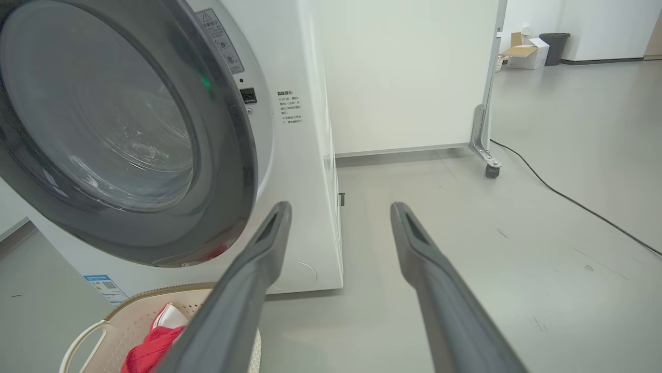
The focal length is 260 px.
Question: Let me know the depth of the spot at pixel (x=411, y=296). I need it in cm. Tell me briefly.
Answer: Seen from the camera, the spot at pixel (x=411, y=296) lies at a depth of 56.5 centimetres.

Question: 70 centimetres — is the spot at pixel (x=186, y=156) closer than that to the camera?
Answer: Yep.

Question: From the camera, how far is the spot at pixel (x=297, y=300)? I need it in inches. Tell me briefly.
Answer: The z-distance from the camera to the spot at pixel (x=297, y=300) is 23.0 inches.

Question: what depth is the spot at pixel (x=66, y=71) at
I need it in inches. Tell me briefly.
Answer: The range from the camera to the spot at pixel (x=66, y=71) is 13.3 inches.

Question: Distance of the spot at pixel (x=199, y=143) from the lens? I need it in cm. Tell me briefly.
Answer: The spot at pixel (x=199, y=143) sits 30.4 centimetres from the camera.

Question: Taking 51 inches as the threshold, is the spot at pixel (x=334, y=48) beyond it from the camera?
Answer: Nope.

